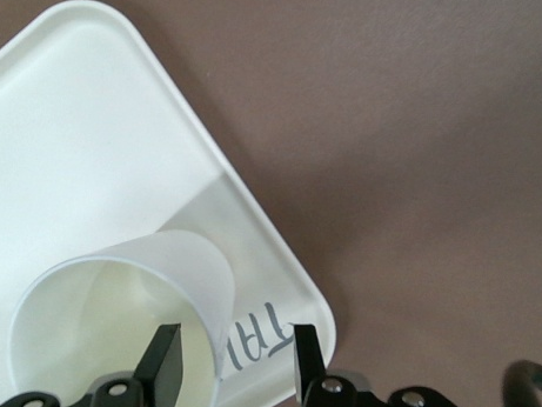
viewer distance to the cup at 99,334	7.7 in
